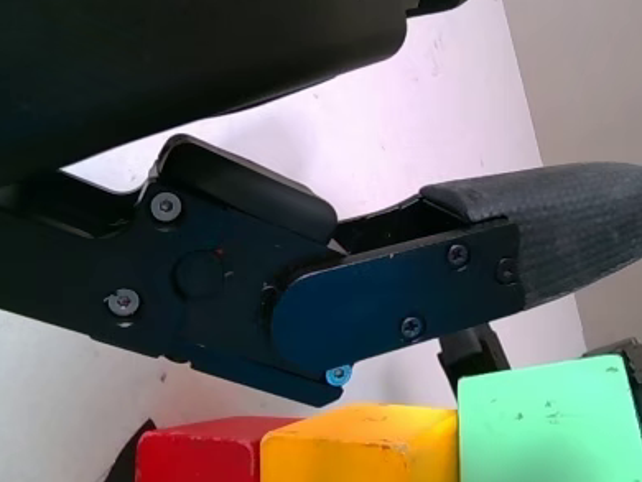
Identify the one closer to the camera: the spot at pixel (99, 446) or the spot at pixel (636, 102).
spot at pixel (99, 446)
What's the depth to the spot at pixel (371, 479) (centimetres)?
17.1
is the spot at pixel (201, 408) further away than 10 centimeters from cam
Yes.
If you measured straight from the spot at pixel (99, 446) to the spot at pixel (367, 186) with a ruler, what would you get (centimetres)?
19.9
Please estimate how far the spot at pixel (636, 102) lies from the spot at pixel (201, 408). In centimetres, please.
51.5
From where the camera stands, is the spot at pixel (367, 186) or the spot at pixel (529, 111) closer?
spot at pixel (367, 186)
